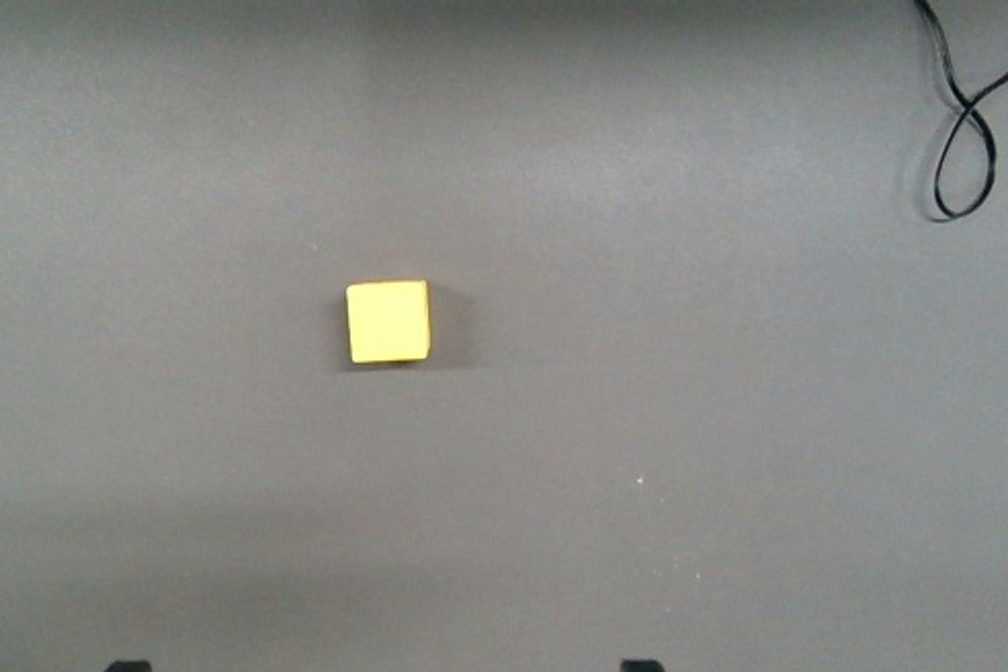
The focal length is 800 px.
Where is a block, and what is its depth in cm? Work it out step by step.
Position in the image: (388, 312)
Endpoints: (349, 321), (429, 321)
Size in pixels = 429 - 349 = 80 px
Actual size ≈ 5.1 cm
Distance from the camera = focal length · actual size / size in pixels = 800 · 5.1 / 80 = 51.0 cm
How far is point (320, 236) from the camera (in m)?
0.56
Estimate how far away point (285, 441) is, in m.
0.58
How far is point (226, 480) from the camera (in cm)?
58.9
